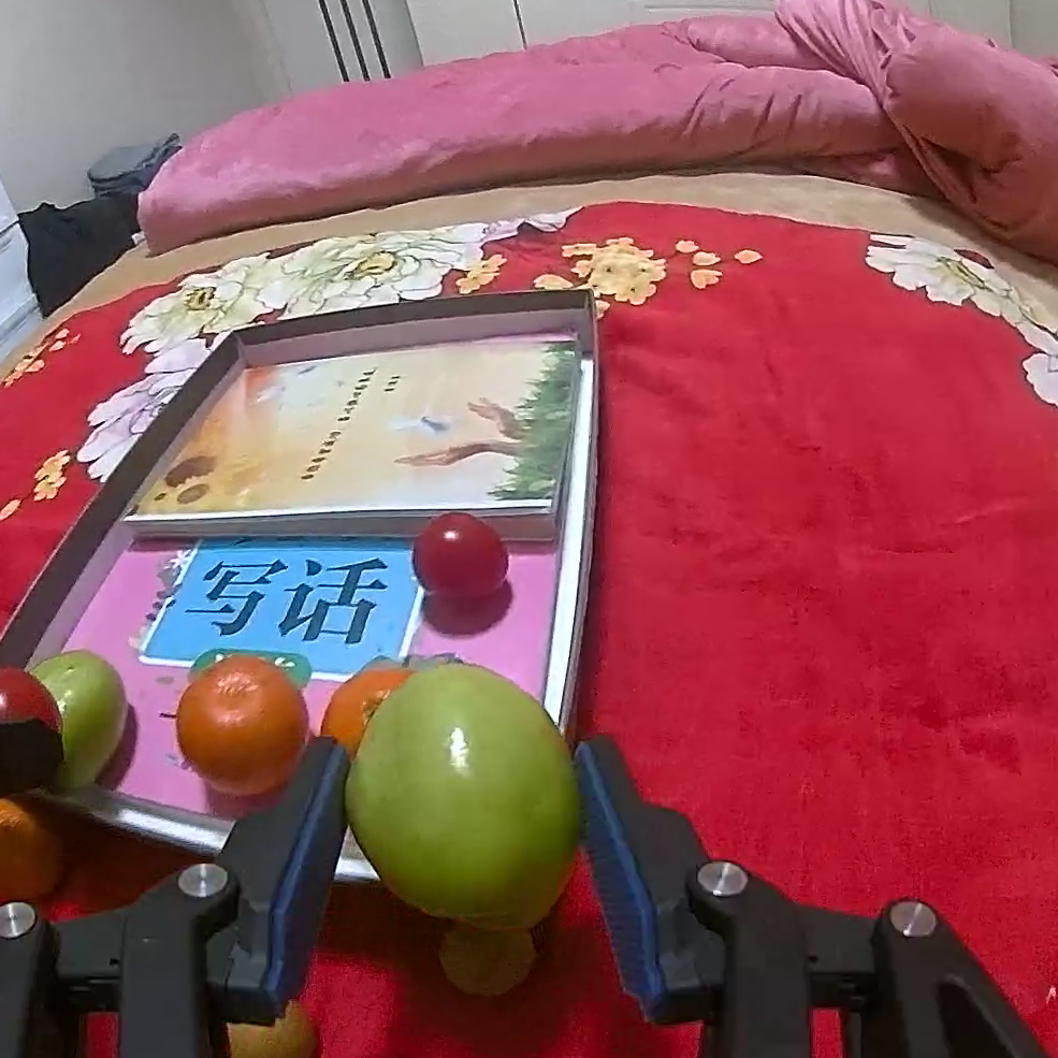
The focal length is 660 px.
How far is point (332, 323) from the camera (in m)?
0.369
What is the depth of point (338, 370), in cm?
35.3
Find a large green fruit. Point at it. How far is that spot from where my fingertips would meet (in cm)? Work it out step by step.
Where the fingertips would meet: at (471, 765), depth ~ 12.9 cm
Large green fruit: at (463, 790), depth ~ 10.1 cm
Forward = object depth - fingertip depth = 10.1 - 12.9 = -2.8 cm
Right of the fingertips ~ -0.1 cm
Down from the fingertips ~ -0.4 cm
Total distance = sqrt(forward**2 + right**2 + down**2) = sqrt((-2.8)**2 + (-0.1)**2 + (-0.4)**2) = 2.8 cm
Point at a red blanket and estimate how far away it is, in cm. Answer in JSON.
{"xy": [903, 639], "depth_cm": 18.0}
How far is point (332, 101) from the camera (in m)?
0.689
